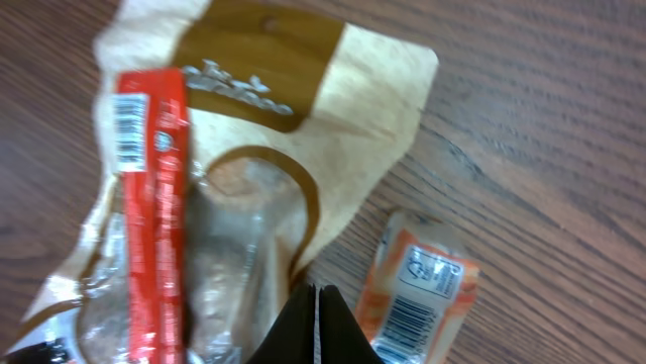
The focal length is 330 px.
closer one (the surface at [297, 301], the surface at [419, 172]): the surface at [297, 301]
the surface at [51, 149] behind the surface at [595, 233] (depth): 0.045 m
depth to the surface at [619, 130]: 0.133 m
